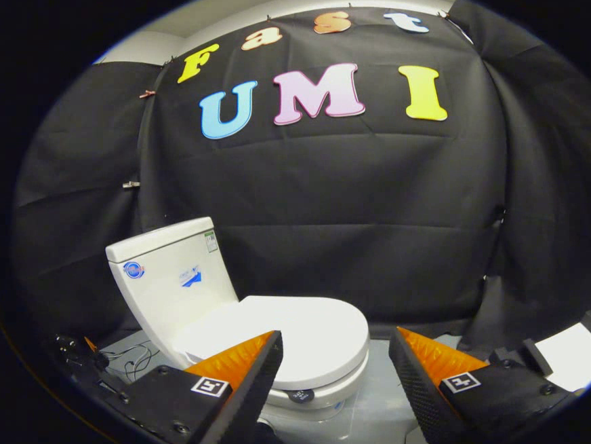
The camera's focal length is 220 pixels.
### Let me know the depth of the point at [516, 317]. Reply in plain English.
Approximately 40.5 cm.

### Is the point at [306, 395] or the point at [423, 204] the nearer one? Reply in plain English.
The point at [306, 395] is nearer.

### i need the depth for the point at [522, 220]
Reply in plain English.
That's 48.8 cm.

